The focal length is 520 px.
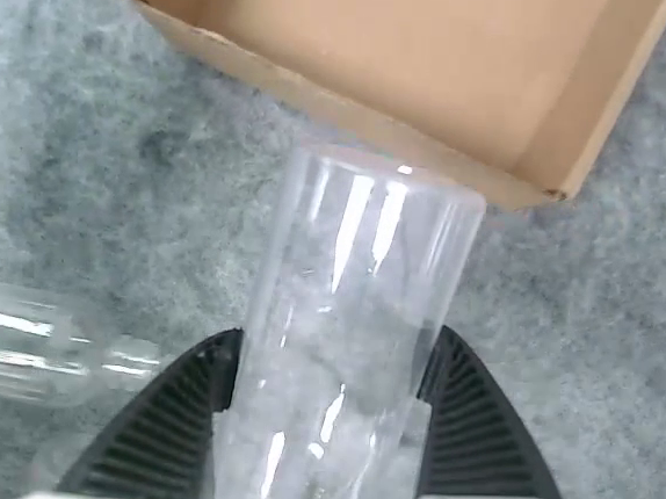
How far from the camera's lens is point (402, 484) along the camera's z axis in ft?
0.725

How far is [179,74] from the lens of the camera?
0.731 feet

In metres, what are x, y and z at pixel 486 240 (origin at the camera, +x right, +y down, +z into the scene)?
(0.065, -0.004, 0.224)

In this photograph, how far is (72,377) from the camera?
0.220 metres

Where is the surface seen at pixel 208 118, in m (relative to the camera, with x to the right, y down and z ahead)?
(-0.053, -0.055, 0.223)

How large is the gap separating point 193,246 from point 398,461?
0.415ft

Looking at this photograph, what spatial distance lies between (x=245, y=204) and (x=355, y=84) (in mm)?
69

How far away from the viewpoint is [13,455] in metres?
0.221

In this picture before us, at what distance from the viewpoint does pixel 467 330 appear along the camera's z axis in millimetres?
223

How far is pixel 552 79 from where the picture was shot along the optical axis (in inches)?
8.75

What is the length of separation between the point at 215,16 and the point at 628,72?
0.159 m

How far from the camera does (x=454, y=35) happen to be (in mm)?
225

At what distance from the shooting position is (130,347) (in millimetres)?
221

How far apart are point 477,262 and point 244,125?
115 millimetres

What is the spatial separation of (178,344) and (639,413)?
198 mm

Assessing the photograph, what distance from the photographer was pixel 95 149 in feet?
0.730

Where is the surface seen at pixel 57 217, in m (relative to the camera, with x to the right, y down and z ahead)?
(-0.117, -0.013, 0.222)

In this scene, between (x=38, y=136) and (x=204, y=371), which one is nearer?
(x=204, y=371)

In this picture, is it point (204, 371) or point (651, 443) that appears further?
point (651, 443)
